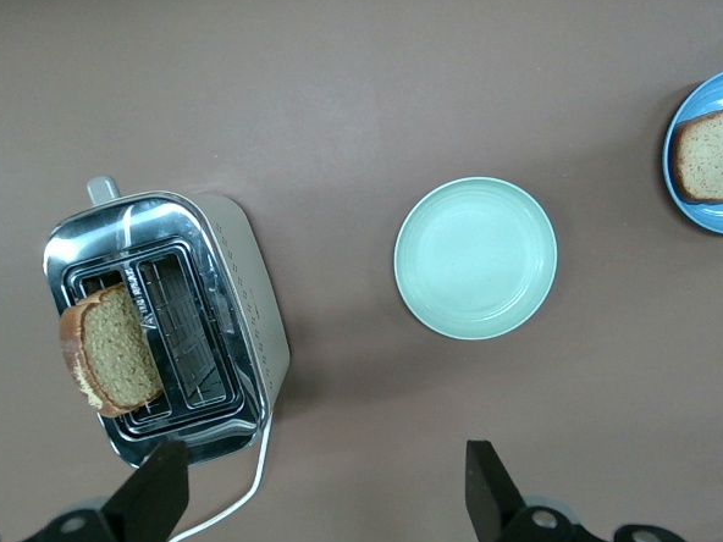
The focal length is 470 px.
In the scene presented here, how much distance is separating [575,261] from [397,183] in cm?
24.6

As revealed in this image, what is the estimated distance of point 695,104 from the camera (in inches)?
22.13

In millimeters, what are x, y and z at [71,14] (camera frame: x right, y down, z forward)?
(-333, -296, 537)

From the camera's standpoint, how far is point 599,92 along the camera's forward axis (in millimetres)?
566

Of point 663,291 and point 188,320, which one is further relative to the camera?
point 663,291

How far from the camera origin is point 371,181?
22.64 inches

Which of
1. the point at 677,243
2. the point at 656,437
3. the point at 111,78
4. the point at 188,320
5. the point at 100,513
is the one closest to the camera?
the point at 100,513

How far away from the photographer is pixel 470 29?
552mm

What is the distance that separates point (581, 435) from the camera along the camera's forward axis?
632 millimetres

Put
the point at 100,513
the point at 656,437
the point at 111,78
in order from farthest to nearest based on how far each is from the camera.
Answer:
the point at 656,437 > the point at 111,78 > the point at 100,513

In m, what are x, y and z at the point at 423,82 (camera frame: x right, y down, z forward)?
(0.073, -0.223, 0.559)

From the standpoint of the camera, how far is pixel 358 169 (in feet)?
1.878

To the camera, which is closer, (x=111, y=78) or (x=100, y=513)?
(x=100, y=513)

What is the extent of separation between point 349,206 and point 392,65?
6.82 inches

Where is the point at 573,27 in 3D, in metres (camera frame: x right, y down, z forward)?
(0.249, -0.287, 0.554)

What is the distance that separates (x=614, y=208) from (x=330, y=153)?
14.13 inches

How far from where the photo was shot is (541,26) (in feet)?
1.815

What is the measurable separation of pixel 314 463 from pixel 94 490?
11.68 inches

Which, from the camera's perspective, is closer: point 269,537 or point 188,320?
point 188,320

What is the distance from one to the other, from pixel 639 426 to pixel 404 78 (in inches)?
21.53

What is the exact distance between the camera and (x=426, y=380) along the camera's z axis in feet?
2.017

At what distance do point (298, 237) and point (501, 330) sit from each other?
0.906 feet

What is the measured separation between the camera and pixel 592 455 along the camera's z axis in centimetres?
63.7
